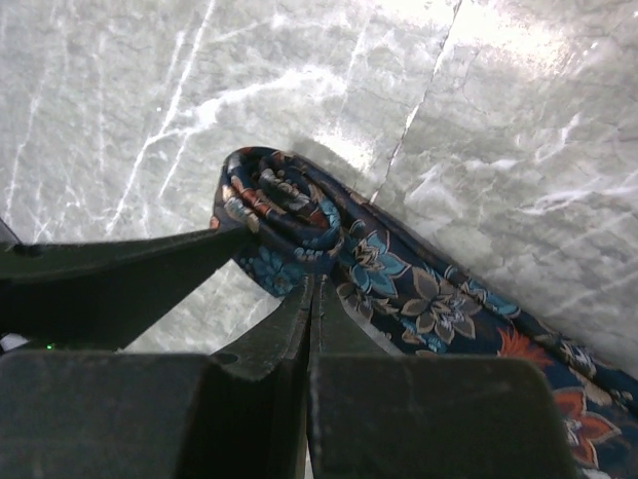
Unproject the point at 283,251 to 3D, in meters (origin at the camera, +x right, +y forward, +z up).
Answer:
(-0.015, 0.170, -0.005)

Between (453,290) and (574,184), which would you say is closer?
(574,184)

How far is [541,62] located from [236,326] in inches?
8.71

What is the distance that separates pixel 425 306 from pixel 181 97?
18.6cm

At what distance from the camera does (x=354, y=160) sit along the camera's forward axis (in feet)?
0.61

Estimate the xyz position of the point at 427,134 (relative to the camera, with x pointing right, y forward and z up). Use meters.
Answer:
(0.044, 0.163, 0.043)

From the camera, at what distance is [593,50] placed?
12.5cm

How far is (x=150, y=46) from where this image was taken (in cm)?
24.6

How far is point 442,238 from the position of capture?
0.561ft

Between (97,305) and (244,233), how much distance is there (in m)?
0.06

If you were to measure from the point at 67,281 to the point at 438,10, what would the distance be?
0.16m

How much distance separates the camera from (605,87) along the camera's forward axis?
126mm

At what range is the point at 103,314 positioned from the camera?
15.1 centimetres

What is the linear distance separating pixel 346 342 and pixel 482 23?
0.12 metres

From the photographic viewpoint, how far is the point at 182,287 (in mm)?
172

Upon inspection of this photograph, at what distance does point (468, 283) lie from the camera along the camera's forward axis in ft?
0.52

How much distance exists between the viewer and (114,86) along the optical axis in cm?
27.8

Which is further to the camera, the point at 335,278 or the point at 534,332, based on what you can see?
the point at 335,278

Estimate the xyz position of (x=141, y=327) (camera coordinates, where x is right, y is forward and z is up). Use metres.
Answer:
(-0.075, 0.173, -0.037)

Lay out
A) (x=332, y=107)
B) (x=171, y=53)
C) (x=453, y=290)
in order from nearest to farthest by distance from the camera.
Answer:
1. (x=453, y=290)
2. (x=332, y=107)
3. (x=171, y=53)

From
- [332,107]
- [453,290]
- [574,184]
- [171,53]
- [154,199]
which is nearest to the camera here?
[574,184]

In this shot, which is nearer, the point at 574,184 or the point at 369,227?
the point at 574,184

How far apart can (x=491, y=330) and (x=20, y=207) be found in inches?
18.79
